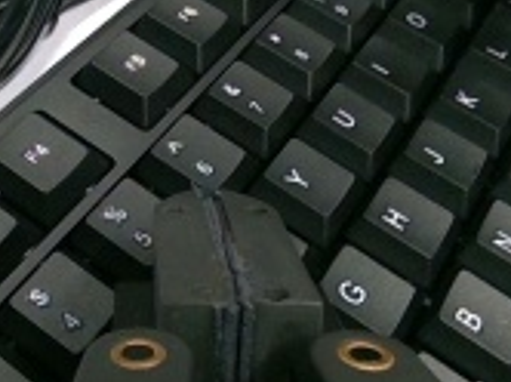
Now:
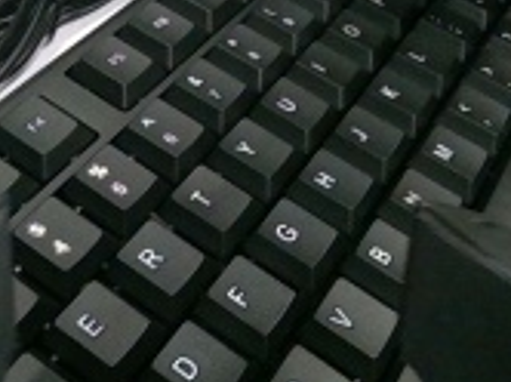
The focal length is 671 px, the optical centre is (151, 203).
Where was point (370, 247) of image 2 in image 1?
[457, 309]
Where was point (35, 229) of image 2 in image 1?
[36, 296]
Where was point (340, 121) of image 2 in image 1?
[409, 139]
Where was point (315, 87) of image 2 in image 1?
[377, 95]
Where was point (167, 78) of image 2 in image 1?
[197, 85]
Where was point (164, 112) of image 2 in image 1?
[195, 132]
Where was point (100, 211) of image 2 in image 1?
[118, 266]
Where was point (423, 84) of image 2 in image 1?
[506, 88]
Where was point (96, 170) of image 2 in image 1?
[113, 214]
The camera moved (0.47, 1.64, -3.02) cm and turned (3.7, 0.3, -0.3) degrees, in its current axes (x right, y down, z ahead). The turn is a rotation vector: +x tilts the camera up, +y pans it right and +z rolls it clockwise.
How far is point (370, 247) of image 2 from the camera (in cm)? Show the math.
Same point in image 1: (457, 309)
Lens distortion: small
Corrected for the turn = (457, 309) rotated by (-3.7, -0.3, 0.3) degrees = (456, 355)
Shift in y = 355 - 247 = 108 px
Pixels from centre = 355 - 203 = 152 px
Depth = (focal length · move down - pixels from centre · move ahead) / shift = (671 · 1.64 - 152 · (-3.02)) / 108 = (1100.44 - (-459.04)) / 108 = 1559.48 / 108 = 14.4 cm
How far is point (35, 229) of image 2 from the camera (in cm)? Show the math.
Same point in image 1: (36, 296)
Lens distortion: small
Corrected for the turn = (36, 296) rotated by (-3.7, -0.3, 0.3) degrees = (30, 340)
Shift in y = 340 - 229 = 111 px
Pixels from centre = 340 - 203 = 137 px
Depth = (focal length · move down - pixels from centre · move ahead) / shift = (671 · 1.64 - 137 · (-3.02)) / 111 = (1100.44 - (-413.74)) / 111 = 1514.18 / 111 = 13.6 cm
